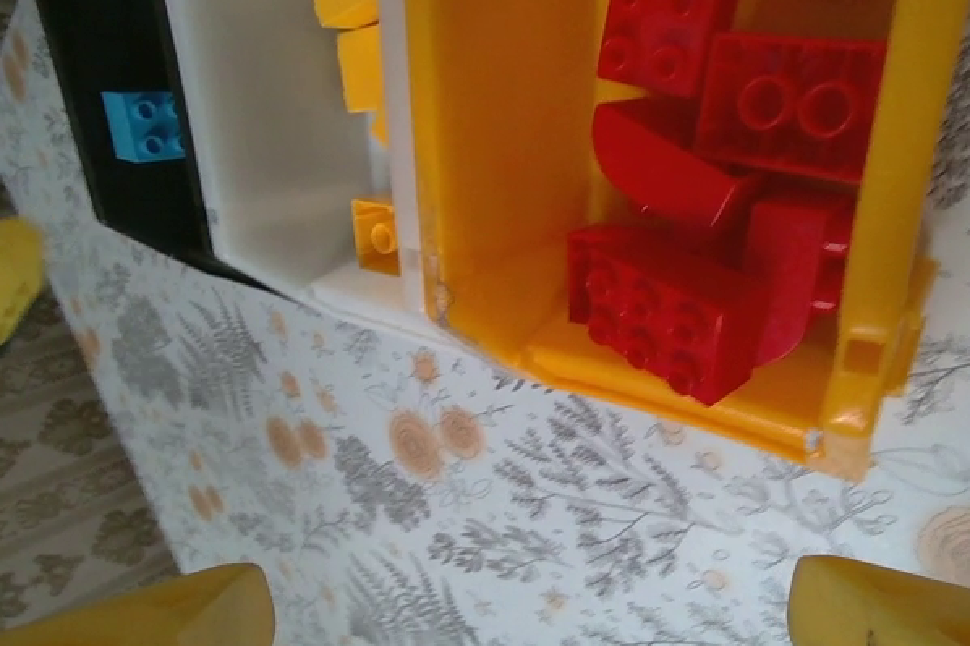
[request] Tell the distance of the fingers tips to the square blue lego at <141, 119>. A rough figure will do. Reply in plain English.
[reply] The gap is 316 mm.
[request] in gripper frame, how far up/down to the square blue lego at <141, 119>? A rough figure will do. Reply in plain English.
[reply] In gripper coordinates, the vertical correction needed to align with the square blue lego at <141, 119> is 45 mm up.
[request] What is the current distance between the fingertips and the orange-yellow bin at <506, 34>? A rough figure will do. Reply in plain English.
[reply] Estimated at 146 mm.
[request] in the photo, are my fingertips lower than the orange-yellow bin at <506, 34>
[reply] Yes.
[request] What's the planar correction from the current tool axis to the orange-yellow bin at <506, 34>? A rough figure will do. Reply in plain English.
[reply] The gripper should go 5 mm left and 77 mm up.
